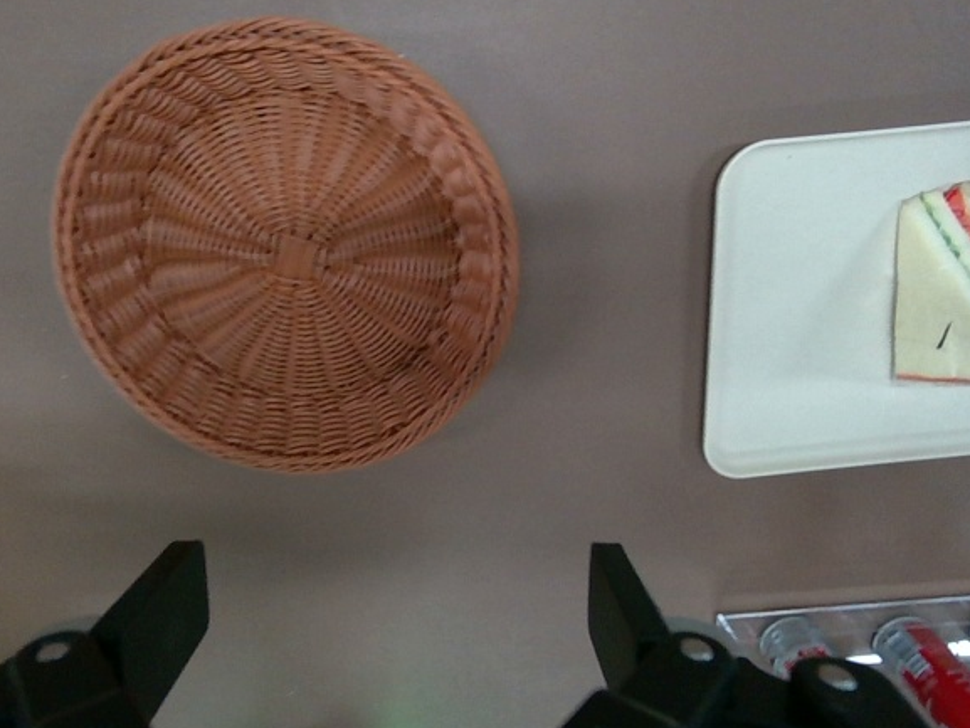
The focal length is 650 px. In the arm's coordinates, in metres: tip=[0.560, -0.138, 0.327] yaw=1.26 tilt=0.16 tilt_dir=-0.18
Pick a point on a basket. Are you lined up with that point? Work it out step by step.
Basket: pixel (283, 242)
Where the gripper would land: (421, 276)
Gap right in the picture ≈ -0.094 m
Gap up in the picture ≈ 0.025 m
Picture right, in the arm's axes = (cos(yaw), sin(yaw)) = (cos(1.26), sin(1.26)) = (0.306, 0.952)
Picture up, in the arm's axes = (-sin(yaw), cos(yaw)) = (-0.952, 0.306)
Move = gap right × picture right + gap up × picture up = -0.094 × (0.306, 0.952) + 0.025 × (-0.952, 0.306) = (-0.053, -0.082) m
New position = tip + move = (0.560, -0.138) + (-0.053, -0.082) = (0.507, -0.220) m
Distance to move = √((-0.053)² + (-0.082)²) = 0.098 m
Lined up (within 0.02 m)? 0.098 ≥ 0.02, so no
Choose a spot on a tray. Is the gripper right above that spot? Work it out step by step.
Tray: pixel (784, 318)
Where the gripper would land: (421, 276)
Gap right in the picture ≈ 0.274 m
Gap up in the picture ≈ -0.041 m
Picture right, in the arm's axes = (cos(yaw), sin(yaw)) = (cos(1.26), sin(1.26)) = (0.306, 0.952)
Picture up, in the arm's axes = (-sin(yaw), cos(yaw)) = (-0.952, 0.306)
Move = gap right × picture right + gap up × picture up = 0.274 × (0.306, 0.952) + (-0.041) × (-0.952, 0.306) = (0.123, 0.248) m
New position = tip + move = (0.560, -0.138) + (0.123, 0.248) = (0.683, 0.110) m
Distance to move = √(0.123² + 0.248²) = 0.277 m
Lined up (within 0.02 m)? 0.277 ≥ 0.02, so no
